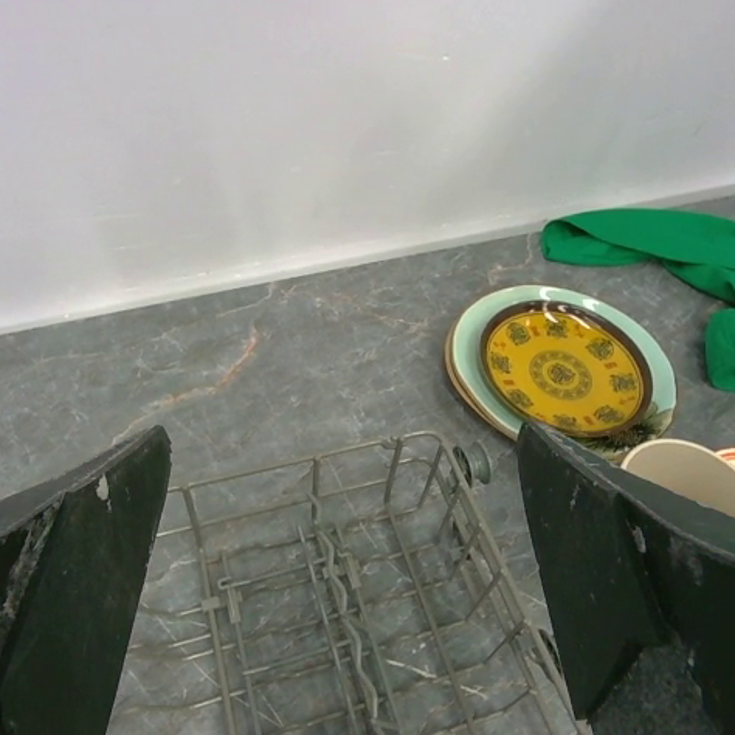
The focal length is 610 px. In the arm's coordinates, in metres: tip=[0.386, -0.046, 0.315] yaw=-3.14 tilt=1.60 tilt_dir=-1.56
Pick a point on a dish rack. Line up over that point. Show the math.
Dish rack: pixel (332, 591)
Spot straight below the gripper: (323, 715)
Offset right in the image: about 0.004 m
Offset up in the image: about 0.076 m
Image right, in the arm's axes = (cos(yaw), sin(yaw)) = (cos(-3.14), sin(-3.14)) = (-1.000, -0.002)
Image up, in the arm's axes = (-sin(yaw), cos(yaw)) = (0.002, -1.000)
Move = offset right * image right + offset up * image up = 0.004 * (-1.000, -0.002) + 0.076 * (0.002, -1.000) = (-0.004, -0.076) m
Target = tip + move = (0.386, -0.046) + (-0.004, -0.076) = (0.382, -0.122) m
Distance to move = sqrt((-0.004)^2 + (-0.076)^2) = 0.076 m
Lined up to begin with (within 0.02 m)? 0.076 >= 0.02, so no
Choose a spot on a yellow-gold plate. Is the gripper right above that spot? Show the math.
Yellow-gold plate: pixel (560, 363)
Spot straight below the gripper: (323, 715)
Offset right in the image: about 0.204 m
Offset up in the image: about 0.277 m
Image right, in the arm's axes = (cos(yaw), sin(yaw)) = (cos(-3.14), sin(-3.14)) = (-1.000, -0.002)
Image up, in the arm's axes = (-sin(yaw), cos(yaw)) = (0.002, -1.000)
Move = offset right * image right + offset up * image up = 0.204 * (-1.000, -0.002) + 0.277 * (0.002, -1.000) = (-0.203, -0.277) m
Target = tip + move = (0.386, -0.046) + (-0.203, -0.277) = (0.183, -0.323) m
Distance to move = sqrt((-0.203)^2 + (-0.277)^2) = 0.343 m
Lined up (within 0.02 m)? 0.343 >= 0.02, so no
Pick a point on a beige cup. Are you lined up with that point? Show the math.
Beige cup: pixel (684, 467)
Spot straight below the gripper: (323, 715)
Offset right in the image: about 0.224 m
Offset up in the image: about 0.121 m
Image right, in the arm's axes = (cos(yaw), sin(yaw)) = (cos(-3.14), sin(-3.14)) = (-1.000, -0.002)
Image up, in the arm's axes = (-sin(yaw), cos(yaw)) = (0.002, -1.000)
Move = offset right * image right + offset up * image up = 0.224 * (-1.000, -0.002) + 0.121 * (0.002, -1.000) = (-0.224, -0.121) m
Target = tip + move = (0.386, -0.046) + (-0.224, -0.121) = (0.162, -0.167) m
Distance to move = sqrt((-0.224)^2 + (-0.121)^2) = 0.255 m
Lined up (within 0.02 m)? 0.255 >= 0.02, so no
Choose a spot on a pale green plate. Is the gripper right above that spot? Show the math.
Pale green plate: pixel (467, 332)
Spot straight below the gripper: (323, 715)
Offset right in the image: about 0.119 m
Offset up in the image: about 0.299 m
Image right, in the arm's axes = (cos(yaw), sin(yaw)) = (cos(-3.14), sin(-3.14)) = (-1.000, -0.002)
Image up, in the arm's axes = (-sin(yaw), cos(yaw)) = (0.002, -1.000)
Move = offset right * image right + offset up * image up = 0.119 * (-1.000, -0.002) + 0.299 * (0.002, -1.000) = (-0.118, -0.299) m
Target = tip + move = (0.386, -0.046) + (-0.118, -0.299) = (0.268, -0.345) m
Distance to move = sqrt((-0.118)^2 + (-0.299)^2) = 0.321 m
Lined up (within 0.02 m)? 0.321 >= 0.02, so no
